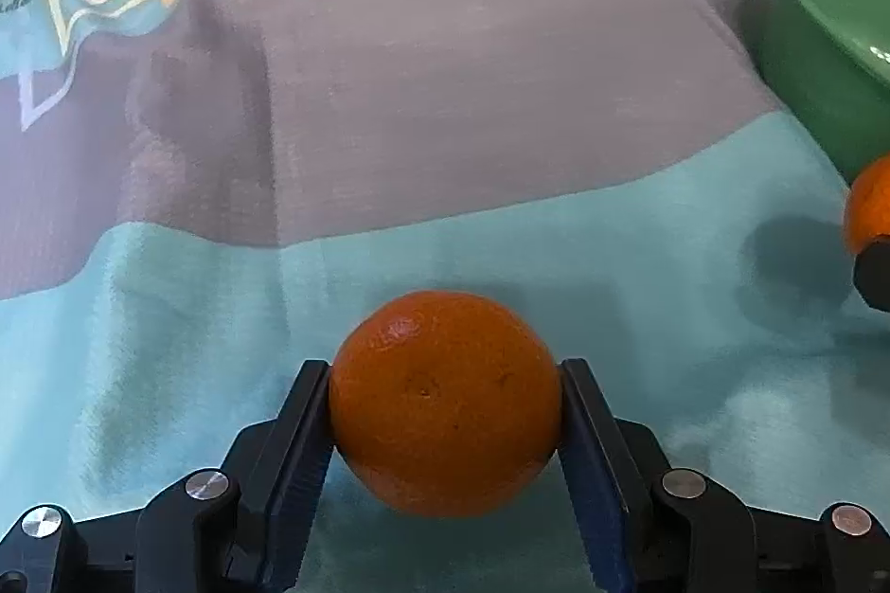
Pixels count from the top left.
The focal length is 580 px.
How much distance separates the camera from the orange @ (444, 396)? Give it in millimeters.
94
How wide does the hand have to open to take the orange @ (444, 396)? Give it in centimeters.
4.2
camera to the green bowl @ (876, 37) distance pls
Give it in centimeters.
31.4
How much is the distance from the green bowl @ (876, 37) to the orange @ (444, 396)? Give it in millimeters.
405
